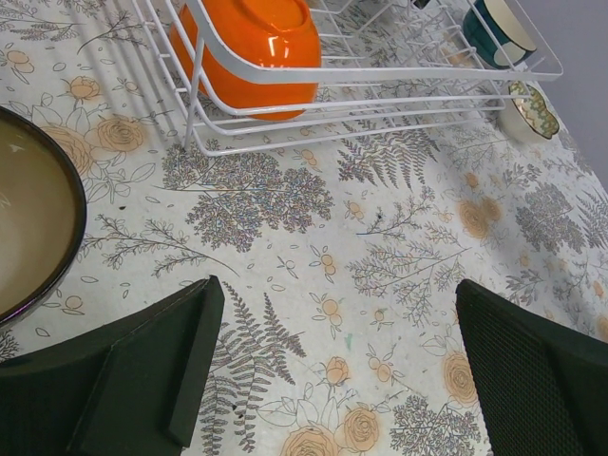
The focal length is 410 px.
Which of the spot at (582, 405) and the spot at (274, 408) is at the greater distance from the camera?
The spot at (274, 408).

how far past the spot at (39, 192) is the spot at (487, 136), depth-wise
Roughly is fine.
~31 centimetres.

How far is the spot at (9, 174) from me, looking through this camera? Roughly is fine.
~20 centimetres.

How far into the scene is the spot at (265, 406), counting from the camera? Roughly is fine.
~24 centimetres.

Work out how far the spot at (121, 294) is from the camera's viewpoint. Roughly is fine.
~24 centimetres.

